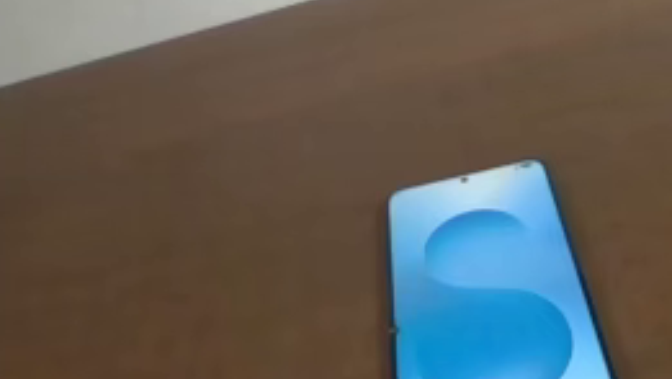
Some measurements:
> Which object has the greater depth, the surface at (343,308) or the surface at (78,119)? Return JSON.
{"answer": "surface at (78,119)"}
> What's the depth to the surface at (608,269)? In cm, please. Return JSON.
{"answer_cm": 33.2}
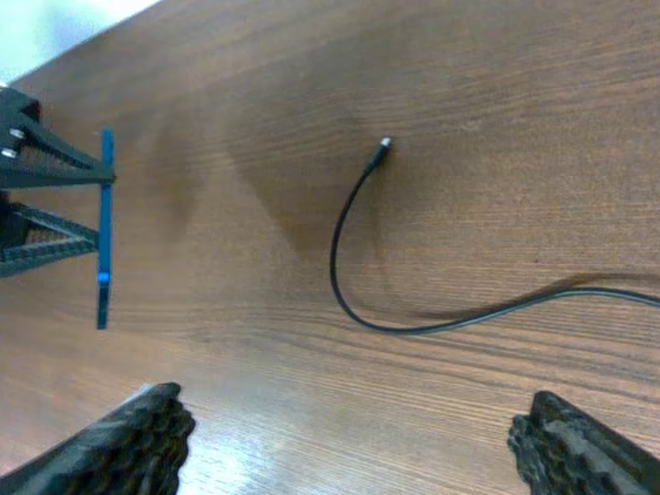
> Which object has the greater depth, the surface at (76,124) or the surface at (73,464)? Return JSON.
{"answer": "surface at (76,124)"}
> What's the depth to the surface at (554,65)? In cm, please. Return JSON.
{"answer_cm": 27.8}
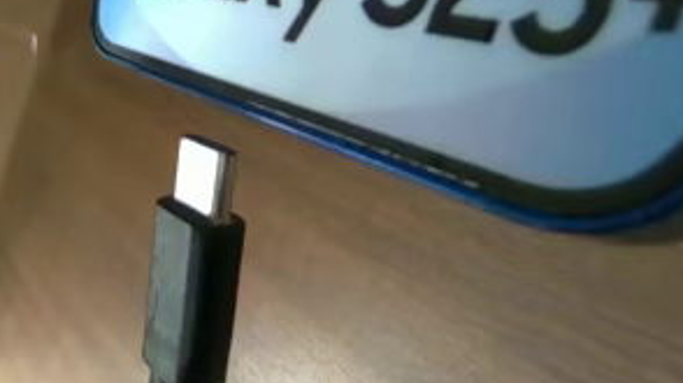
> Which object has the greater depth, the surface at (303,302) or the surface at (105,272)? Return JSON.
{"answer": "surface at (105,272)"}
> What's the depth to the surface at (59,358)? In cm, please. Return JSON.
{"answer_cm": 64.2}
